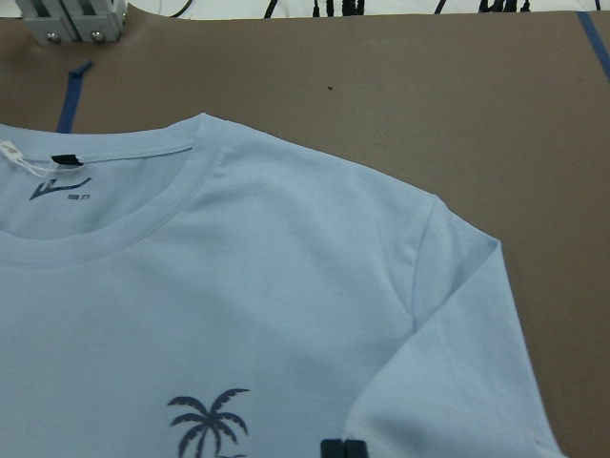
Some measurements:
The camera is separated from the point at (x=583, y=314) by 24.6 centimeters.
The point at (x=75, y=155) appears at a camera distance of 29.2 centimeters.
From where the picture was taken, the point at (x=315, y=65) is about 33.3 centimeters away.
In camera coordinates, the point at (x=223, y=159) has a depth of 29.2 centimeters.
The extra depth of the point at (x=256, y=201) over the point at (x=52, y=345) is 4.3 centimeters.
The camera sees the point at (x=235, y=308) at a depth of 24.6 centimeters.
